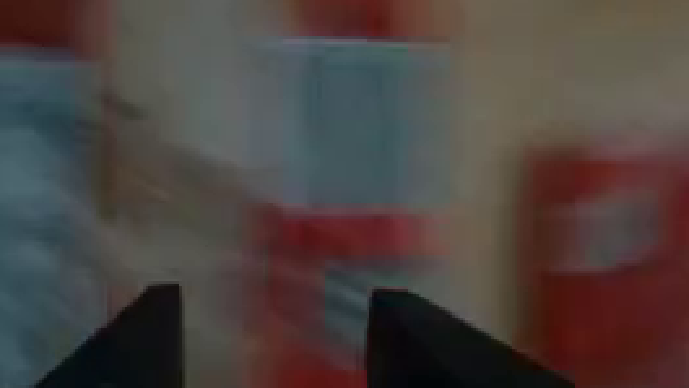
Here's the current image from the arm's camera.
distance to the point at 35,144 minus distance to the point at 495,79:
-0.039 meters
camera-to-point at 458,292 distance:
0.166 meters
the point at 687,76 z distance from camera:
0.190 meters
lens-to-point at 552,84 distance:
0.174 meters
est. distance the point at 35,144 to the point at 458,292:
0.084 meters
